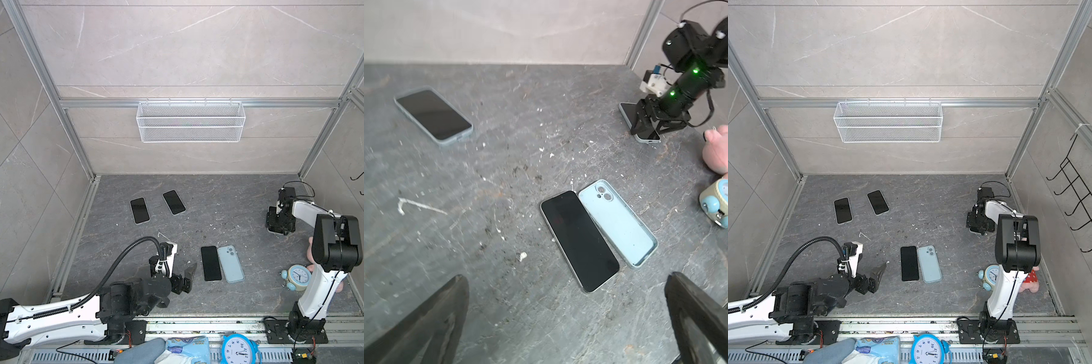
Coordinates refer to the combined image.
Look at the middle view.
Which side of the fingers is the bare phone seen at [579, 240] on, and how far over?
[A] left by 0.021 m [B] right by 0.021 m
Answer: B
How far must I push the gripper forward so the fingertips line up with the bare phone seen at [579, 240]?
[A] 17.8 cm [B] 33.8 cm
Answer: A
